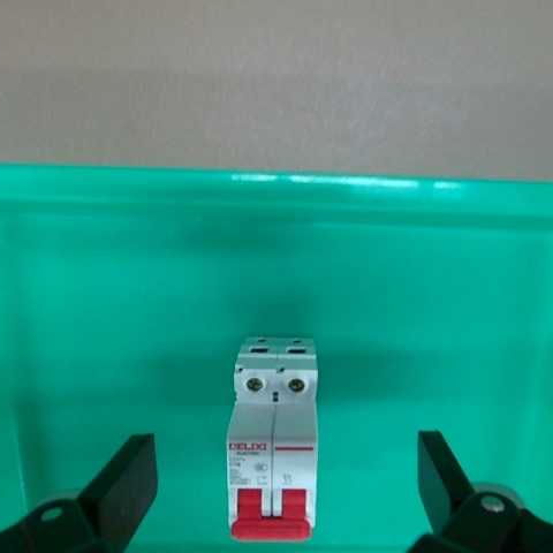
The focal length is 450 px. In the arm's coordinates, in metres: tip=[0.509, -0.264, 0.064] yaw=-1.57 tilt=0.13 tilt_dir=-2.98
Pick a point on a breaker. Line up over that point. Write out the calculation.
Breaker: pixel (273, 429)
Going straight down, the gripper lands at: (288, 415)
Error right in the picture ≈ -0.006 m
Error up in the picture ≈ -0.004 m
Picture right, in the arm's axes = (cos(yaw), sin(yaw)) = (cos(-1.57), sin(-1.57)) = (0.001, -1.000)
Picture up, in the arm's axes = (-sin(yaw), cos(yaw)) = (1.000, 0.001)
Move = error right · picture right + error up · picture up = -0.006 · (0.001, -1.000) + (-0.004) · (1.000, 0.001) = (-0.004, 0.006) m
Target = tip + move = (0.509, -0.264) + (-0.004, 0.006) = (0.505, -0.258) m
Distance to move = √((-0.004)² + 0.006²) = 0.007 m
Lined up before the move (within 0.02 m)? 0.007 < 0.02, so yes
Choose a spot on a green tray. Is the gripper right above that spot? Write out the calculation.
Green tray: pixel (470, 308)
Going straight down, the gripper lands at: (288, 415)
Error right in the picture ≈ 0.093 m
Error up in the picture ≈ 0.026 m
Picture right, in the arm's axes = (cos(yaw), sin(yaw)) = (cos(-1.57), sin(-1.57)) = (0.001, -1.000)
Picture up, in the arm's axes = (-sin(yaw), cos(yaw)) = (1.000, 0.001)
Move = error right · picture right + error up · picture up = 0.093 · (0.001, -1.000) + 0.026 · (1.000, 0.001) = (0.026, -0.093) m
Target = tip + move = (0.509, -0.264) + (0.026, -0.093) = (0.535, -0.357) m
Distance to move = √(0.026² + (-0.093)²) = 0.097 m
Lined up (within 0.02 m)? 0.097 ≥ 0.02, so no
